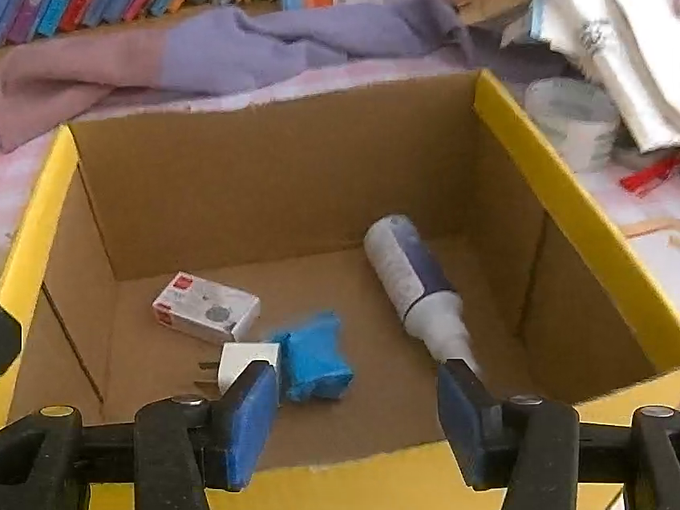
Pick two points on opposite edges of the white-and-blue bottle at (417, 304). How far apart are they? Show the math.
Physical size ≈ 3.3 cm
Edge pixels: (397, 315), (452, 286)
Apparent size = sqrt((452 - 397)^2 + (315 - 286)^2) = 62 px
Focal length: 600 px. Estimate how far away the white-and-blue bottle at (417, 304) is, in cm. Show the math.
Depth = focal length * physical size / apparent size = 600 * 3.3 / 62 = 31.9 cm
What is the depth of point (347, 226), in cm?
37.2
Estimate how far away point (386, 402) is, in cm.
29.4
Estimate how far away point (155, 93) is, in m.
0.568
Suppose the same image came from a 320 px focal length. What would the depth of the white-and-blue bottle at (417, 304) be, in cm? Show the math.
Depth = focal length * physical size / apparent size = 320 * 3.3 / 62 = 17.0 cm
